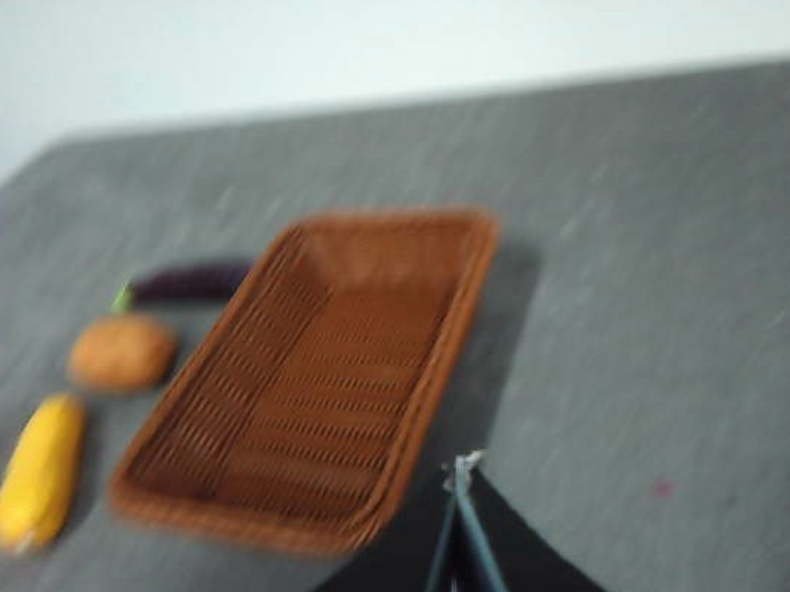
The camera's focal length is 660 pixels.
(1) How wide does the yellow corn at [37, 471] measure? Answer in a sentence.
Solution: The yellow corn at [37, 471] is roughly 0.051 m across.
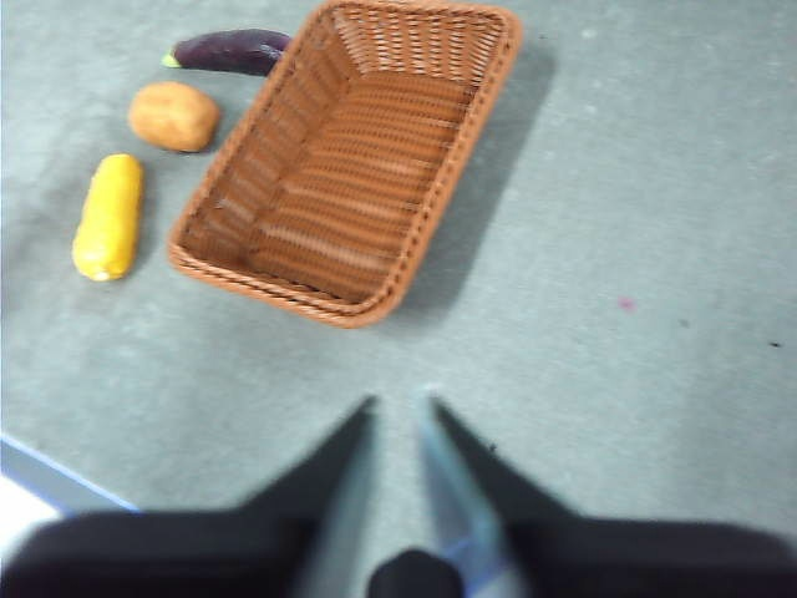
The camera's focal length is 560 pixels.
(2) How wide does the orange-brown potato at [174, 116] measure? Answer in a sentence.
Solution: The orange-brown potato at [174, 116] is roughly 0.079 m across.
